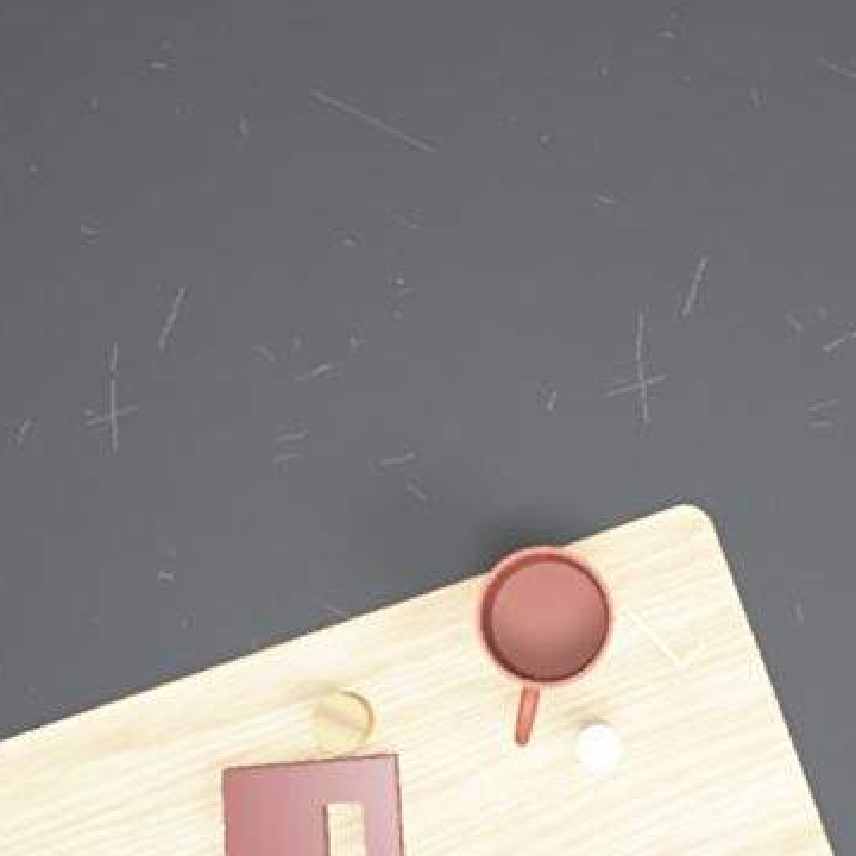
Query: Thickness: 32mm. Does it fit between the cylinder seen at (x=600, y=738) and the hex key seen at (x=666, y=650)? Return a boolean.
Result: true
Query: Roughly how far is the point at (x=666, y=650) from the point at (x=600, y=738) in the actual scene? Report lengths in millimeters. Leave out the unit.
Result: 91
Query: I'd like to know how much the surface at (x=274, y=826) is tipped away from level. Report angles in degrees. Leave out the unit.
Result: 0
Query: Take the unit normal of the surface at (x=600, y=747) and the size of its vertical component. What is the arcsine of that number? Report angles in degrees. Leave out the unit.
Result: 90
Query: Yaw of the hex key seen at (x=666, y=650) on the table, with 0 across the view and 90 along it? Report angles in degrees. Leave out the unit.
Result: 47
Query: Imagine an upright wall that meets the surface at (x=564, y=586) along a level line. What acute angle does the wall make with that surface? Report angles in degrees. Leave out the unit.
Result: 90
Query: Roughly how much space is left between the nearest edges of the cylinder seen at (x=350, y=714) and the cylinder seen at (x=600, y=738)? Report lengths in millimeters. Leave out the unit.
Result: 127
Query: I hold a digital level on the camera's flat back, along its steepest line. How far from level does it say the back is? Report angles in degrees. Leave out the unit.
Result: 11
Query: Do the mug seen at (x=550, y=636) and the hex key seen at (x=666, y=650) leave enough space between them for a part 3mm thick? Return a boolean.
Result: true
